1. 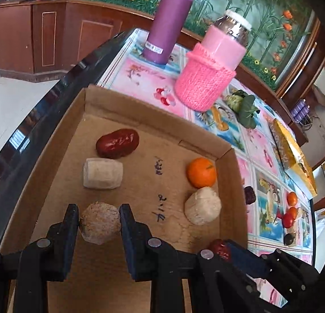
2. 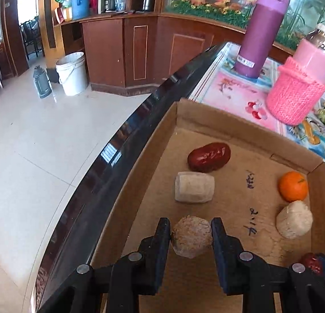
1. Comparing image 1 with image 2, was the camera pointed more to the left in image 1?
No
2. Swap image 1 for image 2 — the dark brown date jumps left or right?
Right
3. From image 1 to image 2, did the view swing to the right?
No
